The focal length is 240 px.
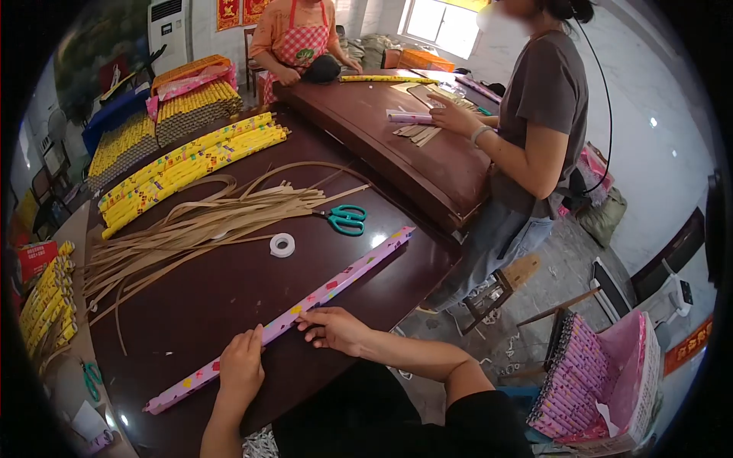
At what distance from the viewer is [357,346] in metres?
0.331

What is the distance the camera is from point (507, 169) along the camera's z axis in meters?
0.427

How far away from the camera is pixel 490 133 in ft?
1.497

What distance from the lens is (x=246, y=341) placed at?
303 mm

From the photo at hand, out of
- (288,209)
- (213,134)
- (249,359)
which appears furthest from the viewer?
(213,134)

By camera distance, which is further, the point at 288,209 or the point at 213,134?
the point at 213,134

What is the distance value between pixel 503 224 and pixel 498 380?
1.087m

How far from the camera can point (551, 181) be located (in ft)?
1.196

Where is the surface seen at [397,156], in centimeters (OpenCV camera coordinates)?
(8.6, -20.0, 61.8)

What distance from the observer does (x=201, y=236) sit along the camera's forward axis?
1.453 ft

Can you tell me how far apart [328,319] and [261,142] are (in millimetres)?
586

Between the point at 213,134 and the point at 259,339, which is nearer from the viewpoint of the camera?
the point at 259,339

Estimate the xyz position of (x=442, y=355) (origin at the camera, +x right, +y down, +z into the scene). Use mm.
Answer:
(126, 206, 332)

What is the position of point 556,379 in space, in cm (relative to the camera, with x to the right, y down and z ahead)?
(82.2, 64.9, 59.4)

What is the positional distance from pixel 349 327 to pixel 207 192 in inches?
20.24

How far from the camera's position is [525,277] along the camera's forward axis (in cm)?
90.1

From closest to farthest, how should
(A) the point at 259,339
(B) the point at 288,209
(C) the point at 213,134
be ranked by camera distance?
1. (A) the point at 259,339
2. (B) the point at 288,209
3. (C) the point at 213,134

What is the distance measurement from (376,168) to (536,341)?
156.2 centimetres

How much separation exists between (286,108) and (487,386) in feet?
3.476

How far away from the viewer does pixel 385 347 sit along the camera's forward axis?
1.073 ft

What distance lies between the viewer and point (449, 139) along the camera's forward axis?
747mm

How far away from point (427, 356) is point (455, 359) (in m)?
0.058
